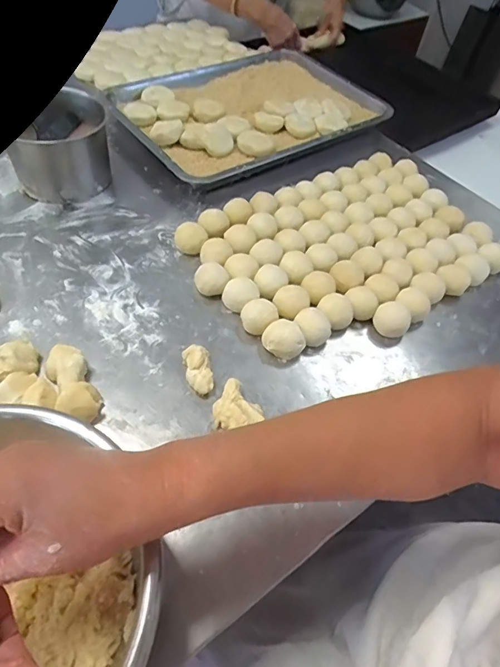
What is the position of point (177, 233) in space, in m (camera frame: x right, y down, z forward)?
(-0.102, -0.141, 0.608)

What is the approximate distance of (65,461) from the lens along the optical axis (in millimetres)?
242

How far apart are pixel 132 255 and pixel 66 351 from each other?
0.190 m

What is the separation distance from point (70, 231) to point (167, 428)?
33.9cm

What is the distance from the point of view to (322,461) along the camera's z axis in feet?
0.913

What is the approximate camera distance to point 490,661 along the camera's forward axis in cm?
34.2

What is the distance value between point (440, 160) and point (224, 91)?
64.9 centimetres

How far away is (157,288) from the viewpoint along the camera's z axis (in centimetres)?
57.2

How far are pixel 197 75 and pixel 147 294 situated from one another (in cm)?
55.9

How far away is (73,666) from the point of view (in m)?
0.310

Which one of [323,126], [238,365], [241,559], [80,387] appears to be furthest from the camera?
[323,126]

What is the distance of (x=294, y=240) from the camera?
0.623 m

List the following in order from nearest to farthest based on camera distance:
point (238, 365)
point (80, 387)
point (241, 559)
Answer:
point (241, 559), point (80, 387), point (238, 365)

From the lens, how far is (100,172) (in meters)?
0.670

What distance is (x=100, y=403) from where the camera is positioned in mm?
457

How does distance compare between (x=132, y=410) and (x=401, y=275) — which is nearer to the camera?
(x=132, y=410)

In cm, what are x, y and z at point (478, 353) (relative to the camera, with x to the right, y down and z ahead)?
(30.7, 2.7, 58.0)

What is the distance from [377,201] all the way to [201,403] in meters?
0.439

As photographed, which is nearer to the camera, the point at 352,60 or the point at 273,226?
the point at 273,226

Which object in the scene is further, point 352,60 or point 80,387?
point 352,60

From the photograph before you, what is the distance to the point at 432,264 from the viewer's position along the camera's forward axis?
61.7 cm

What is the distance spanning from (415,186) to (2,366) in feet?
2.195

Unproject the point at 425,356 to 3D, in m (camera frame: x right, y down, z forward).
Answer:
(0.225, 0.029, 0.553)
